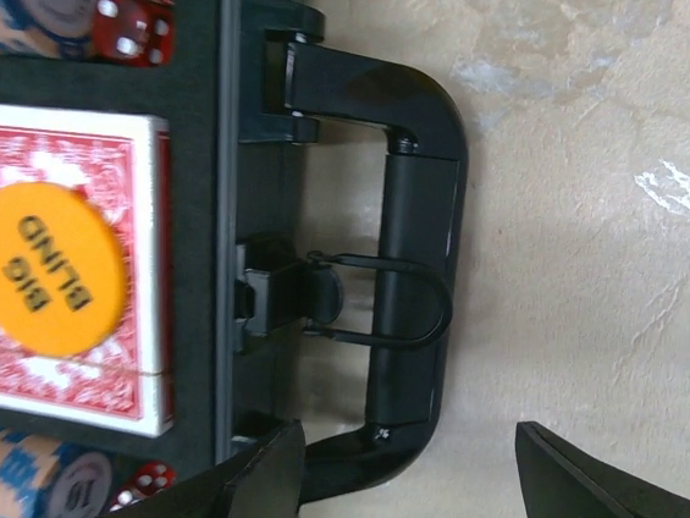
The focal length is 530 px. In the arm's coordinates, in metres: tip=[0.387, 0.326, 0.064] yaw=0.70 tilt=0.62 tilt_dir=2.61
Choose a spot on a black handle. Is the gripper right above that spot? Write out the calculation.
Black handle: pixel (346, 86)
Going straight down, the gripper lands at: (434, 389)
Error right in the picture ≈ -0.021 m
Error up in the picture ≈ 0.093 m
Picture right, in the arm's axes = (cos(yaw), sin(yaw)) = (cos(0.70), sin(0.70)) = (0.765, 0.644)
Picture up, in the arm's axes = (-sin(yaw), cos(yaw)) = (-0.644, 0.765)
Move = error right * picture right + error up * picture up = -0.021 * (0.765, 0.644) + 0.093 * (-0.644, 0.765) = (-0.076, 0.058) m
New position = tip + move = (0.387, 0.326) + (-0.076, 0.058) = (0.311, 0.384) m
Distance to move = sqrt((-0.076)^2 + 0.058^2) = 0.096 m
Lined up (within 0.02 m)? 0.096 >= 0.02, so no
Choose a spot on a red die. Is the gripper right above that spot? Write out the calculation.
Red die: pixel (133, 31)
Going straight down, the gripper lands at: (434, 389)
Error right in the picture ≈ -0.075 m
Error up in the picture ≈ 0.108 m
Picture right, in the arm's axes = (cos(yaw), sin(yaw)) = (cos(0.70), sin(0.70)) = (0.765, 0.644)
Picture up, in the arm's axes = (-sin(yaw), cos(yaw)) = (-0.644, 0.765)
Move = error right * picture right + error up * picture up = -0.075 * (0.765, 0.644) + 0.108 * (-0.644, 0.765) = (-0.127, 0.034) m
New position = tip + move = (0.387, 0.326) + (-0.127, 0.034) = (0.260, 0.360) m
Distance to move = sqrt((-0.127)^2 + 0.034^2) = 0.131 m
Lined up (within 0.02 m)? 0.131 >= 0.02, so no
